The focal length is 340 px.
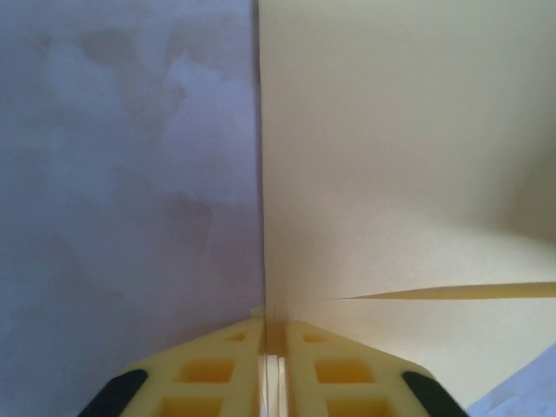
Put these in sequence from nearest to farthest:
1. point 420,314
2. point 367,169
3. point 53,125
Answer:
point 53,125, point 367,169, point 420,314

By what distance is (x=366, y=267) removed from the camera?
0.319 feet

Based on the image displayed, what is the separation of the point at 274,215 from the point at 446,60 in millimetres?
60

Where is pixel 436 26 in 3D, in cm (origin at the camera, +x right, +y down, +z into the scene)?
(4.1, -4.6, 8.5)

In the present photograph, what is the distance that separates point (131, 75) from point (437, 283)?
0.103 meters

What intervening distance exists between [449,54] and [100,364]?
118 mm

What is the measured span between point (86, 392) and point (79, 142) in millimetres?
60

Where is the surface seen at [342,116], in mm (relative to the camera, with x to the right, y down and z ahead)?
(17, -23, 83)

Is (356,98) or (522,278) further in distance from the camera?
(522,278)

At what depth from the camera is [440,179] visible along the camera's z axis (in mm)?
98

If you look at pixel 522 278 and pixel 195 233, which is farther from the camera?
pixel 522 278

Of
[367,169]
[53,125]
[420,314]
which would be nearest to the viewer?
[53,125]

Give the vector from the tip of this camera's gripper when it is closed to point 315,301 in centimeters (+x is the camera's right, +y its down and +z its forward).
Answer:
(1.1, -0.9, 0.2)

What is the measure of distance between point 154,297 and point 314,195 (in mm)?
46

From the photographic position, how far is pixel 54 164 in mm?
68

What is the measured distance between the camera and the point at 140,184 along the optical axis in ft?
0.243

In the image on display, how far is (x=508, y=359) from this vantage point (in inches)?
5.16

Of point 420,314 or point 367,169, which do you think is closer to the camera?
point 367,169

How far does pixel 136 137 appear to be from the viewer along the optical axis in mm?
72

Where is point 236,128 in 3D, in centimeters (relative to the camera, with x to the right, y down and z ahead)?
(-0.8, -1.9, 7.7)

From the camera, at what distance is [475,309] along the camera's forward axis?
11.6 centimetres

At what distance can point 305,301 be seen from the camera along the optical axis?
9.4cm

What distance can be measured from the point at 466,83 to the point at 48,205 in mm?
107

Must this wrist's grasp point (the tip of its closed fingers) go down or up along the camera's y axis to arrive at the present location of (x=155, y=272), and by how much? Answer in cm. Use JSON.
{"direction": "up", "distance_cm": 2.0}

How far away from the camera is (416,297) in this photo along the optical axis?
107mm

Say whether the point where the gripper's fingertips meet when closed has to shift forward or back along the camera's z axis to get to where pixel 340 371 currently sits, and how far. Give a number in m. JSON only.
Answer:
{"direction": "back", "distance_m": 0.022}

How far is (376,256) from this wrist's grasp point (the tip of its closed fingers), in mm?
36
